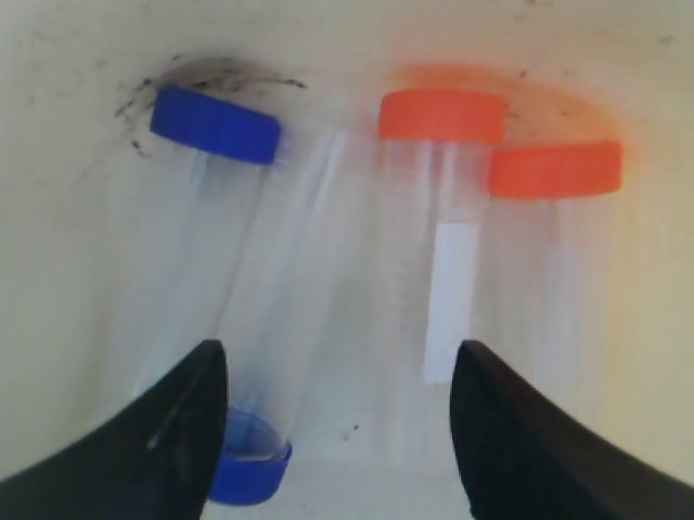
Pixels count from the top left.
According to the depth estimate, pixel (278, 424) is 0.178 metres from the camera.
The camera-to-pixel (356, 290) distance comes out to 0.173 metres.
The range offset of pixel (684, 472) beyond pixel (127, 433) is 0.103 metres.
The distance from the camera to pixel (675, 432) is 0.180 metres.
